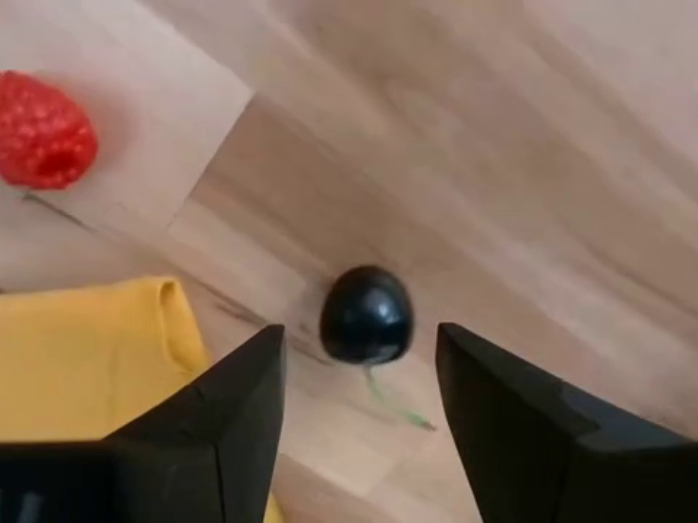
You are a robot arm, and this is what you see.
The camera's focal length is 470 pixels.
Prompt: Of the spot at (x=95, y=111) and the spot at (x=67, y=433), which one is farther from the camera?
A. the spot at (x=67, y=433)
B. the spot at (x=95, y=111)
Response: A.

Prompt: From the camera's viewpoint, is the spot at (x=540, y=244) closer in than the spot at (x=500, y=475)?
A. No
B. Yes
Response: A.

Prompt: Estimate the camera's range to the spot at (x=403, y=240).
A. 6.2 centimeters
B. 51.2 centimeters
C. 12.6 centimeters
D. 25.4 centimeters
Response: C.

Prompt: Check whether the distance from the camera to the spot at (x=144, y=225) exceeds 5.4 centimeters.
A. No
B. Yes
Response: B.

